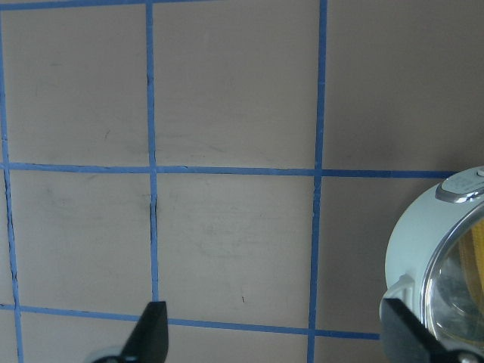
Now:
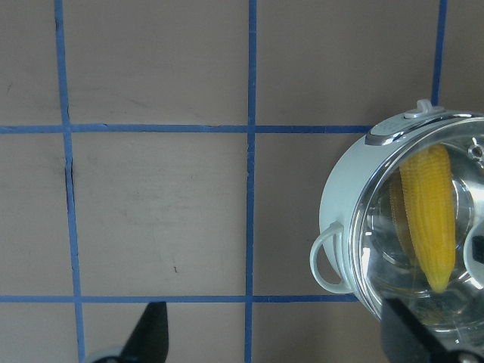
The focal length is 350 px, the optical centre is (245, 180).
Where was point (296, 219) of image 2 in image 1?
[360, 259]
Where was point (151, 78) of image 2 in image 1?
[227, 126]
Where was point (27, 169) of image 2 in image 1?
[119, 204]
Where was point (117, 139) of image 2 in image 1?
[195, 180]
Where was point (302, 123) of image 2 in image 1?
[367, 168]
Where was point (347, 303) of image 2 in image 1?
hidden
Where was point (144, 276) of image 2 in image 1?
[214, 303]
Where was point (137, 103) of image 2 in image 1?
[214, 149]
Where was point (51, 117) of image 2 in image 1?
[140, 160]
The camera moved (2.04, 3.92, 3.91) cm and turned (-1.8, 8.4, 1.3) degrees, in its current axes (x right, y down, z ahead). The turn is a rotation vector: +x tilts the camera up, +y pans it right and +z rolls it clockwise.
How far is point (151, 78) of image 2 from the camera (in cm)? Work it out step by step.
Same point in image 1: (227, 126)
Lens distortion: small
Without the rotation = (227, 126) rotated by (1.8, -8.4, -1.3) degrees = (173, 115)
Parallax in y = 115 - 78 = 37 px
Pixels from centre = 115 - 180 = -65 px
Depth = (focal length * move down - pixels from centre * move ahead) / parallax = (350 * 3.92 - (-65) * 3.91) / 37 = (1372 - (-254.15)) / 37 = 1626.15 / 37 = 44.0 cm
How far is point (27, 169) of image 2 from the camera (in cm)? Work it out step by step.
Same point in image 1: (119, 204)
Lens distortion: small
Without the rotation = (119, 204) rotated by (1.8, -8.4, -1.3) degrees = (58, 198)
Parallax in x = 58 - 27 = 31 px
Pixels from centre = 58 - 245 = -187 px
Depth = (focal length * move right - pixels from centre * move ahead) / parallax = (350 * 2.04 - (-187) * 3.91) / 31 = (714 - (-731.17)) / 31 = 1445.17 / 31 = 46.6 cm
